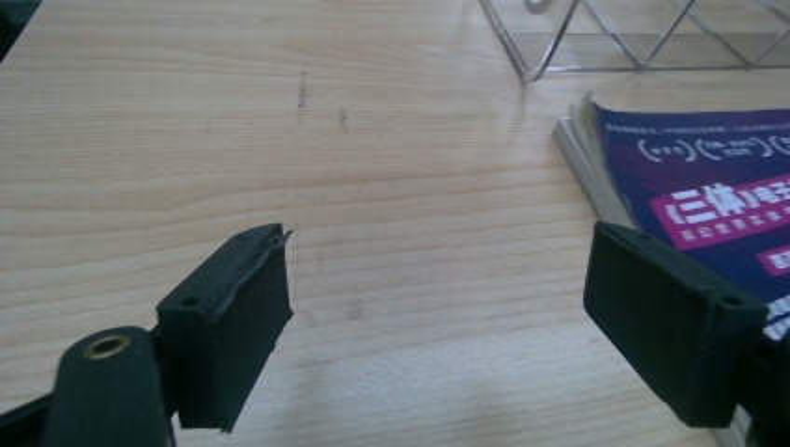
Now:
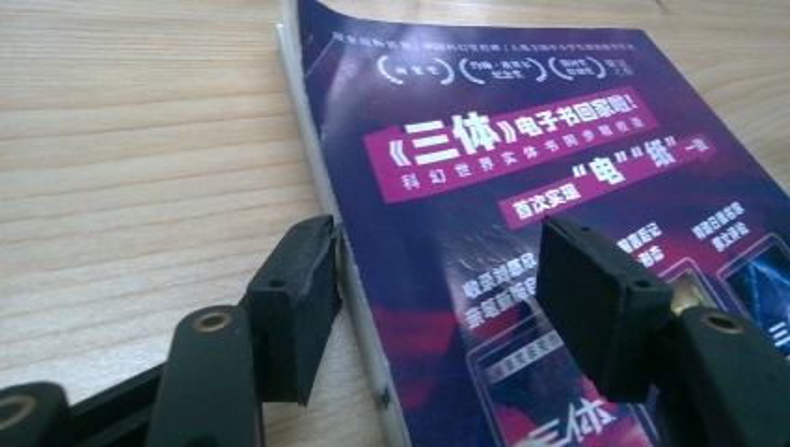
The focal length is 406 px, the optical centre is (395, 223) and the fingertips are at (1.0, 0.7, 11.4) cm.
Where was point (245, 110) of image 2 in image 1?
[544, 179]
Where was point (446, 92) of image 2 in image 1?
[692, 167]
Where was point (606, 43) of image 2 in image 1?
out of view
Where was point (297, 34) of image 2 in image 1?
[592, 127]
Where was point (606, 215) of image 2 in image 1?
out of view
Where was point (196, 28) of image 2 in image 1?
[497, 119]
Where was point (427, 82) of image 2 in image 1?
[677, 160]
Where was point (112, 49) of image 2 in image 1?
[452, 135]
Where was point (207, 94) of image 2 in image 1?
[518, 166]
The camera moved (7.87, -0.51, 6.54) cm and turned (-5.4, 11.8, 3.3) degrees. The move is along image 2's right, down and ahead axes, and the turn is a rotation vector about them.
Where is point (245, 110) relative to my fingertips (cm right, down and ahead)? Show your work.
Same point in image 1: (544, 179)
Lens distortion: small
With the camera's turn undone = (544, 179) rotated by (5.4, -11.8, -3.3) degrees = (452, 137)
Disparity in x = 452 - 245 = 207 px
Pixels from centre = 452 - 395 = 57 px
Depth = (focal length × move right - pixels from centre × move ahead) / disparity = (406 × 7.87 - 57 × 6.54) / 207 = (3195.22 - 372.78) / 207 = 2822.44 / 207 = 13.6 cm
Right of the camera = (x - centre x) × depth / focal length = (245 - 395) × 13.6 / 406 = -5.0 cm
Down from the camera = (y - centre y) × depth / focal length = (110 - 223) × 13.6 / 406 = -3.8 cm
From the fingertips = (right, down, depth) - fingertips = (-5.0, -3.8, 13.6) - (1.0, 0.7, 11.4) = (-6.0, -4.5, 2.2) cm
Between the fingers? no
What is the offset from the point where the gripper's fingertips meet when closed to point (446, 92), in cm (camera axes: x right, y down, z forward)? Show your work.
Same point in image 1: (692, 167)
Lens distortion: small
With the camera's turn undone = (692, 167) rotated by (5.4, -11.8, -3.3) degrees = (579, 123)
Disparity in x = 579 - 446 = 133 px
Pixels from centre = 579 - 395 = 184 px
Depth = (focal length × move right - pixels from centre × move ahead) / disparity = (406 × 7.87 - 184 × 6.54) / 133 = (3195.22 - 1203.36) / 133 = 1991.86 / 133 = 15.0 cm
Right of the camera = (x - centre x) × depth / focal length = (446 - 395) × 15.0 / 406 = 1.9 cm
Down from the camera = (y - centre y) × depth / focal length = (92 - 223) × 15.0 / 406 = -4.8 cm
From the fingertips = (right, down, depth) - fingertips = (1.9, -4.8, 15.0) - (1.0, 0.7, 11.4) = (0.9, -5.5, 3.6) cm
Between the fingers? no
